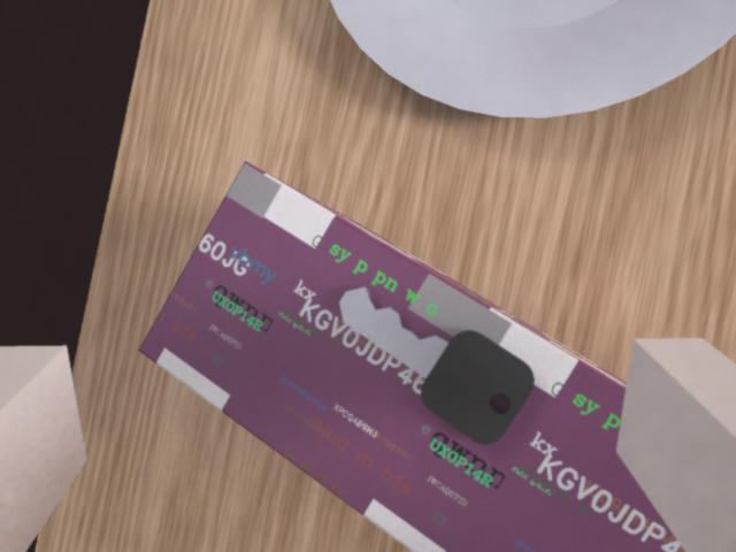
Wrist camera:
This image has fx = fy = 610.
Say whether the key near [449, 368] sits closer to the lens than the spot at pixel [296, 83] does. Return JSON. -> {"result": true}
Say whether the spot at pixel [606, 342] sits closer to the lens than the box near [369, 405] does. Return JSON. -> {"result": false}
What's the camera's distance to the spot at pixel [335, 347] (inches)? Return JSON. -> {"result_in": 5.1}
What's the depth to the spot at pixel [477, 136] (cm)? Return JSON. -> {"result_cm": 22.0}
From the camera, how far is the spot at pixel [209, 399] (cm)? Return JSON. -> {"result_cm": 13.5}
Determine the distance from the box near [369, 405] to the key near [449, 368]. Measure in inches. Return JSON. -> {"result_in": 0.7}
